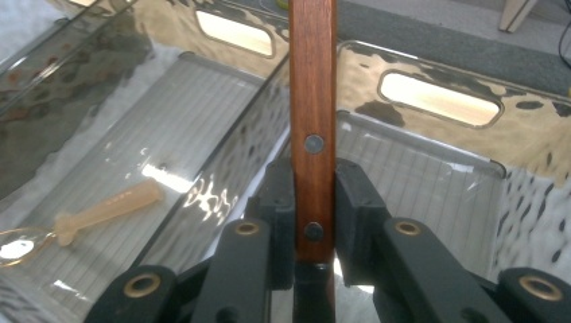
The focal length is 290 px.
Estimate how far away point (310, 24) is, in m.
0.083
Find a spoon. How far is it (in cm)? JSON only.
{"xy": [22, 241], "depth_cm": 22.2}
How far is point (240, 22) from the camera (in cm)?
25.2
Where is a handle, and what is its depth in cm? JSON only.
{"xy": [142, 194], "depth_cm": 22.5}
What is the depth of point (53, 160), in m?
0.246
